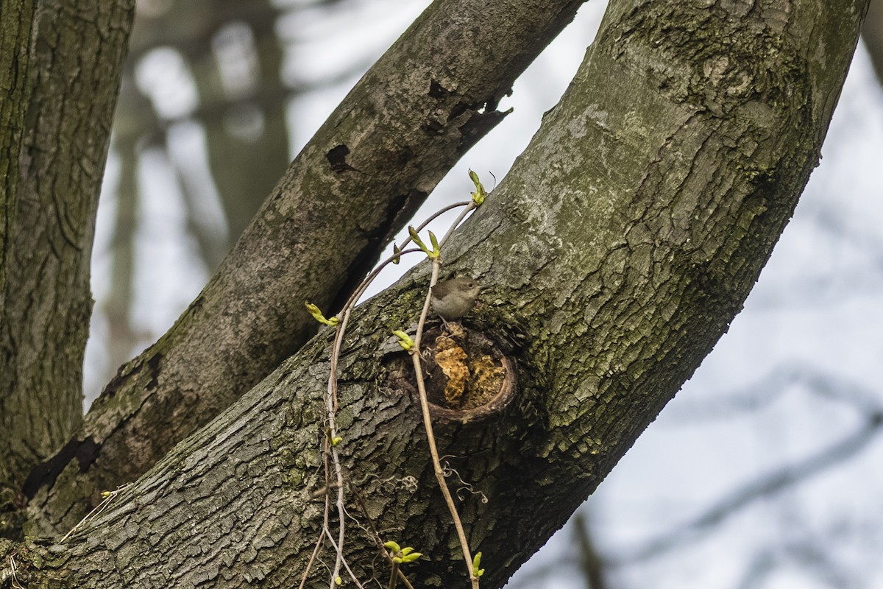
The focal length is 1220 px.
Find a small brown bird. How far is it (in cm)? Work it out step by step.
Position in the image: (454, 297)
Opposite edges: (434, 311), (477, 283)
Size in pixels = √((477 - 434)² + (311 - 283)²) = 51 px
Actual size ≈ 8.1 cm
Distance = focal length × actual size / size in pixels = 1220 × 8.1 / 51 = 193.8 cm
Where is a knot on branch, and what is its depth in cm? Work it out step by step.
Position in the image: (465, 375)
Opposite edges: (431, 328), (495, 412)
Size in pixels = √((495 - 431)² + (412 - 328)²) = 106 px
Actual size ≈ 16.5 cm
Distance = focal length × actual size / size in pixels = 1220 × 16.5 / 106 = 189.9 cm
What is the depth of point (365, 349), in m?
1.951
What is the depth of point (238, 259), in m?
2.510
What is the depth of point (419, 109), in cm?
237.9
